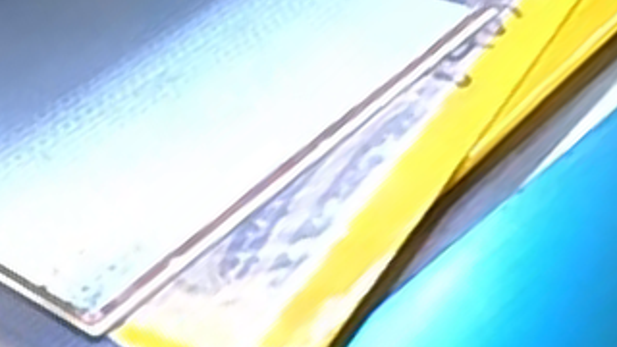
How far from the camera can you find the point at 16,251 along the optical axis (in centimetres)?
70.1

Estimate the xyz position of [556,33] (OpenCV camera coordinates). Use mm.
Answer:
(154, -87, 814)

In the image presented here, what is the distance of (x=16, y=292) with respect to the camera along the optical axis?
2.209ft

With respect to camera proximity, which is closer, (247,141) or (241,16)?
(247,141)

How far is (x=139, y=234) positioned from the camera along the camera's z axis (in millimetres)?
700

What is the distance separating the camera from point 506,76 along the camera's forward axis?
0.793 m

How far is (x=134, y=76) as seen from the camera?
0.836 meters

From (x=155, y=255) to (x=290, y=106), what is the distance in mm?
156

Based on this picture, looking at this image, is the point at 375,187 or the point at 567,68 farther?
the point at 567,68

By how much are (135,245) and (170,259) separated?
21 millimetres

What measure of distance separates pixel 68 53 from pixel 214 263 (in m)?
0.260

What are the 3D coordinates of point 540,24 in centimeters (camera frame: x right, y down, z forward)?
(14.8, -9.6, 83.1)

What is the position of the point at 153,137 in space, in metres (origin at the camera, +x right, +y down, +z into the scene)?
(-0.095, -0.022, 0.781)

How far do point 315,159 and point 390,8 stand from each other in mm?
170

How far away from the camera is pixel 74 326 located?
65.4 cm

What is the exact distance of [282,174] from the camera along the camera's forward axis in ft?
2.429

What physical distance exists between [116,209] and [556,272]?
268 millimetres

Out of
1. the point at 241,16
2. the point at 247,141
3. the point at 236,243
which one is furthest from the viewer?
the point at 241,16

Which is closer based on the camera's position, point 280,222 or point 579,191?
point 280,222

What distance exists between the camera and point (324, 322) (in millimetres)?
649

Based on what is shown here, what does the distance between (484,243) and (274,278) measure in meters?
0.157

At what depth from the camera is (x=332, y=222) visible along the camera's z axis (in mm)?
704

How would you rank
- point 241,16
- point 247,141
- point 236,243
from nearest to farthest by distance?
point 236,243, point 247,141, point 241,16
